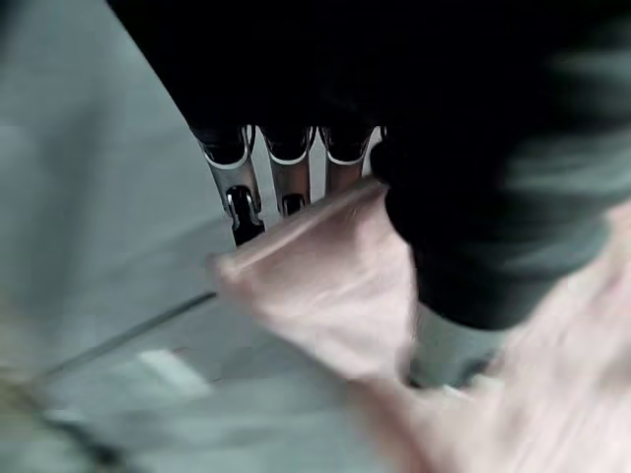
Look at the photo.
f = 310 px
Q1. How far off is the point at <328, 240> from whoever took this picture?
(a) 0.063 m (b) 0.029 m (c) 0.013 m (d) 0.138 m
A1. d

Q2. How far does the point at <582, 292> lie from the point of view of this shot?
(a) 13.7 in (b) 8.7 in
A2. b

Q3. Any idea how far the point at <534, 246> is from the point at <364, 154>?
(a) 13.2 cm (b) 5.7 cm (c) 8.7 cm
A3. c

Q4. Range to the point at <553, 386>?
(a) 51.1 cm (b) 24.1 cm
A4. b

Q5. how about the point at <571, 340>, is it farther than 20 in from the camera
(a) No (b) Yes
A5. a

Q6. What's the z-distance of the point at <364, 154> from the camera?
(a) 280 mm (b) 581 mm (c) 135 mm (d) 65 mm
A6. c

